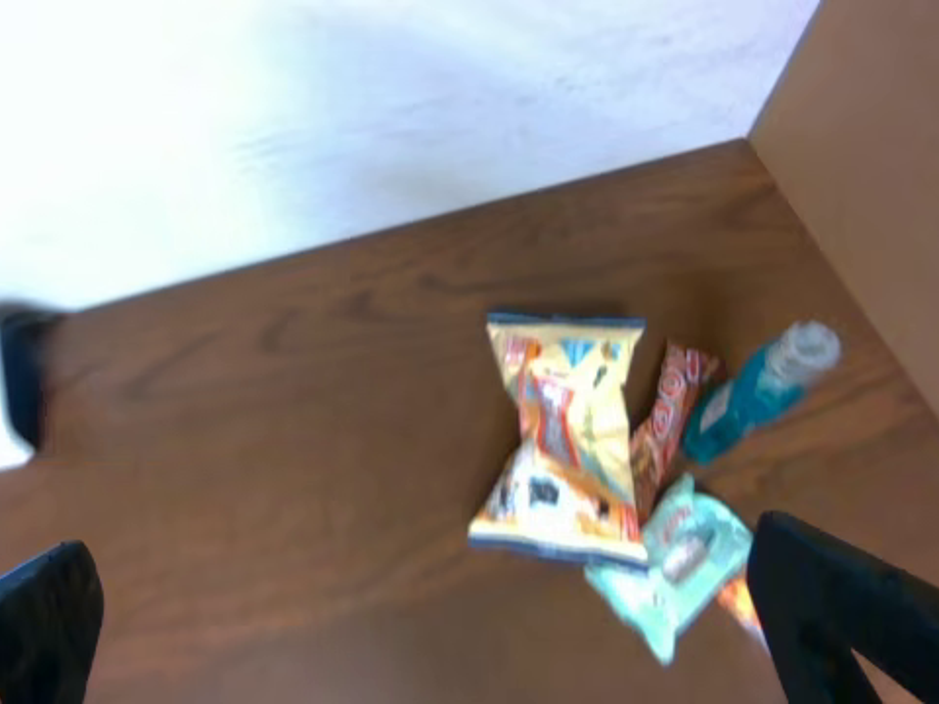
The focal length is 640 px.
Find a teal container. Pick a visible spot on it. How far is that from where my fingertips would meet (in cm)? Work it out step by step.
Where the fingertips would meet: pixel (405, 582), depth ≈ 9.5 cm
Teal container: pixel (797, 358), depth ≈ 40.7 cm
Forward = object depth - fingertip depth = 40.7 - 9.5 = 31.2 cm
Right of the fingertips ≈ 25.2 cm
Down from the fingertips ≈ -2.9 cm
Total distance = √(forward² + right² + down²) = √(31.2² + 25.2² + (-2.9)²) = 40.2 cm
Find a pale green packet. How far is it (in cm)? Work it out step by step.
Location: (697, 538)
Opposite edges: (624, 619), (733, 513)
Size in pixels = √((733 - 624)² + (619 - 513)²) = 152 px
Real size ≈ 12.5 cm
Distance from the camera = focal length × real size / size in pixels = 640 × 12.5 / 152 = 52.6 cm
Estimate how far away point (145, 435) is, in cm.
57.9
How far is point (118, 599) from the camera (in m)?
0.521
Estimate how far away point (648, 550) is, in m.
0.491
